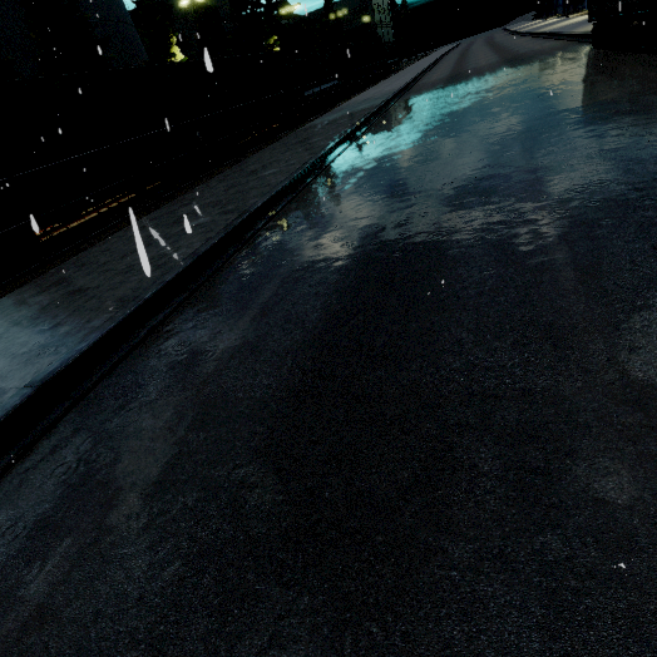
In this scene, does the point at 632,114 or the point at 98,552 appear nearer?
the point at 98,552

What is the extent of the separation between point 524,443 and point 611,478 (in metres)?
0.50

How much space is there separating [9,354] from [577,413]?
7.26m

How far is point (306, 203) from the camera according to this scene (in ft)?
32.3

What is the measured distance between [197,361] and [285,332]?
1.09 meters

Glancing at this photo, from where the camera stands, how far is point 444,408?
3.03 m

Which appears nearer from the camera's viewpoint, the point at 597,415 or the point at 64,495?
the point at 597,415

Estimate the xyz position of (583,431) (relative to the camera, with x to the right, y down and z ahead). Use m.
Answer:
(1.64, 0.67, 2.51)

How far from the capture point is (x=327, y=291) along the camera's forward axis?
5.37 meters

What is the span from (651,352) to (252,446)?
3138 mm

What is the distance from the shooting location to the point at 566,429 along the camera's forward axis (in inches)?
101

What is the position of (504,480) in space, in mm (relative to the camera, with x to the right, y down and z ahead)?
(1080, 936, 2381)

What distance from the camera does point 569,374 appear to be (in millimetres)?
2948

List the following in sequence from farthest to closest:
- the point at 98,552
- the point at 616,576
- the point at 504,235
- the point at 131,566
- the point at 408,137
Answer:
the point at 408,137 → the point at 504,235 → the point at 98,552 → the point at 131,566 → the point at 616,576

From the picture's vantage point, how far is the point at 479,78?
23161 millimetres

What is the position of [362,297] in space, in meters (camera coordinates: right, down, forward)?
(0.43, -0.37, 4.94)

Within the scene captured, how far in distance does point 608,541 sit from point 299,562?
5.50ft

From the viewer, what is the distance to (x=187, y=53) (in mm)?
48338

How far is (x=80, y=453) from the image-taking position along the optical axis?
3.90 meters

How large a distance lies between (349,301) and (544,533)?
3.35 m

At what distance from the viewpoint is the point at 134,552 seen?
8.97 ft

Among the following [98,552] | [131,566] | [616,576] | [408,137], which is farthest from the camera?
[408,137]
